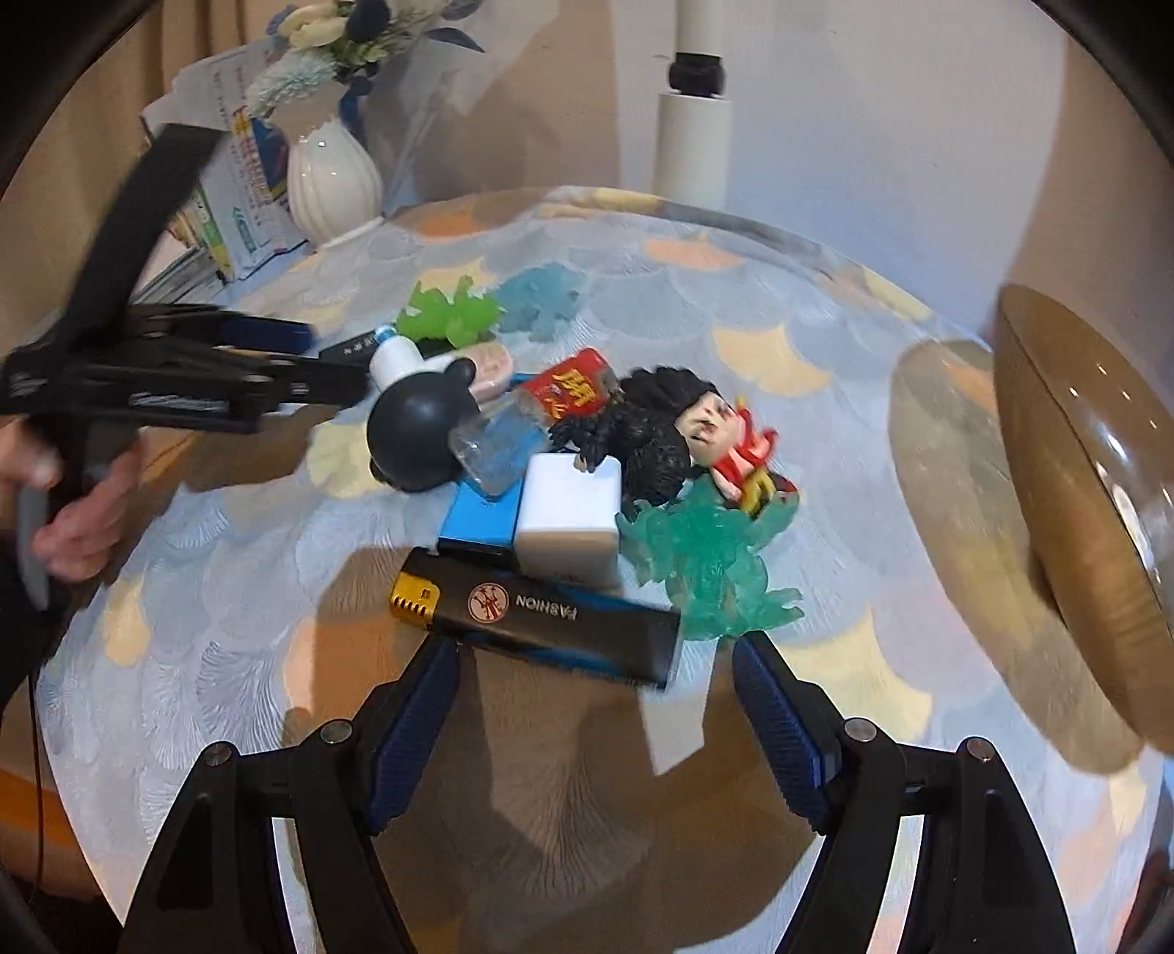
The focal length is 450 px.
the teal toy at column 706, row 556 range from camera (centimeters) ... 11.7
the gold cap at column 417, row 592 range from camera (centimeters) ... 12.0
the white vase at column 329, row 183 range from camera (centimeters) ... 26.4
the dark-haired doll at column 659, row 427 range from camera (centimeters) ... 12.5
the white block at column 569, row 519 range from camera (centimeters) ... 11.4
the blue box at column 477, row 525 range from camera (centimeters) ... 12.9
